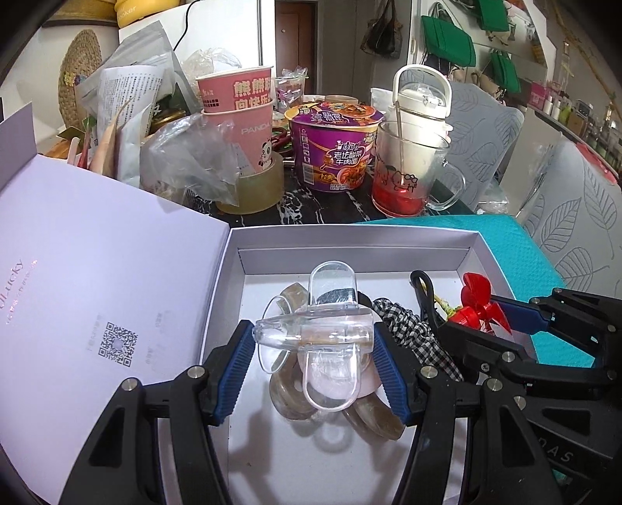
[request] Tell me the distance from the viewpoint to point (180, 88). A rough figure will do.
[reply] 0.27 meters
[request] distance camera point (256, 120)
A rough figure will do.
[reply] 0.21 meters
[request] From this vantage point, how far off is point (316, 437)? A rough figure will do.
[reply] 0.13 meters
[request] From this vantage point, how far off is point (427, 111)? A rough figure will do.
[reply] 0.25 meters
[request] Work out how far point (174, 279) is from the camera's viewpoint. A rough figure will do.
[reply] 0.12 meters
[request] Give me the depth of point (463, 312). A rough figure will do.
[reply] 0.11 meters
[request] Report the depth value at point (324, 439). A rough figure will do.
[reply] 0.13 meters
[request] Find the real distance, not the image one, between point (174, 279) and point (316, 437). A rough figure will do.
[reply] 0.13 meters
